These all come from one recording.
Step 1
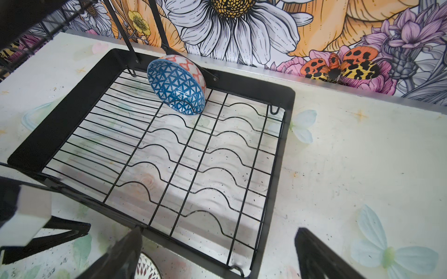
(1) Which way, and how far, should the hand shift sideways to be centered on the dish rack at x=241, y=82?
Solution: Right by 4.8 centimeters
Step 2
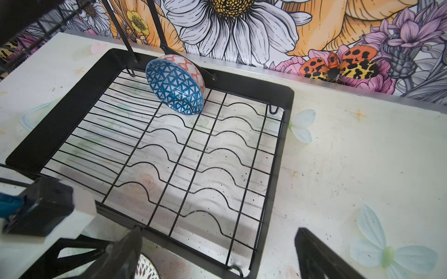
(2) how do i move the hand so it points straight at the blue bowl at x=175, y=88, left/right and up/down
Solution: Left by 9.0 centimeters / up by 4.4 centimeters
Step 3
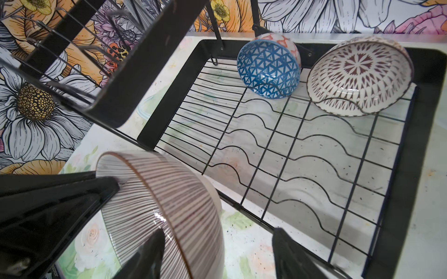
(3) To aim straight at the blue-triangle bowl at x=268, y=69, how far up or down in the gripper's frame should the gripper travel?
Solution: Up by 7.7 centimeters
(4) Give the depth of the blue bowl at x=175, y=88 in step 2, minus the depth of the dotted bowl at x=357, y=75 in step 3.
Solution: 9.0 centimeters
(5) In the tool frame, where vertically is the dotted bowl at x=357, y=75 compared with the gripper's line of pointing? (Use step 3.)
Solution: Up by 7.3 centimeters
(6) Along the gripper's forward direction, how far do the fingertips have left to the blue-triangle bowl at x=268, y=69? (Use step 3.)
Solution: Approx. 28.9 centimeters
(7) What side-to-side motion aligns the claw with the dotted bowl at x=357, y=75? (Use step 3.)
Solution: Right by 22.1 centimeters
